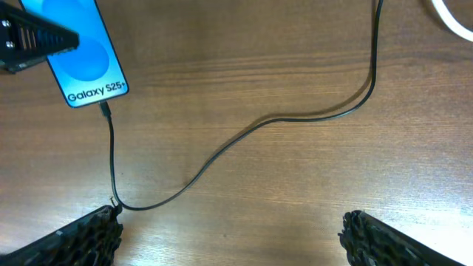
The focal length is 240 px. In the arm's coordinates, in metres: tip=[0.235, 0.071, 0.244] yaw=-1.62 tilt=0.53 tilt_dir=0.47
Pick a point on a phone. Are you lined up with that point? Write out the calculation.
Phone: at (86, 69)
Where the gripper would land: (285, 162)
Gap right in the picture ≈ -0.239 m
Gap up in the picture ≈ 0.120 m
Picture right, in the arm's axes = (cos(yaw), sin(yaw)) = (cos(-1.62), sin(-1.62)) = (-0.049, -0.999)
Picture up, in the arm's axes = (-sin(yaw), cos(yaw)) = (0.999, -0.049)
Move = gap right × picture right + gap up × picture up = -0.239 × (-0.049, -0.999) + 0.120 × (0.999, -0.049) = (0.132, 0.233) m
New position = tip + move = (0.235, 0.071) + (0.132, 0.233) = (0.367, 0.304) m
Distance to move = √(0.132² + 0.233²) = 0.268 m
Lined up (within 0.02 m)? 0.268 ≥ 0.02, so no
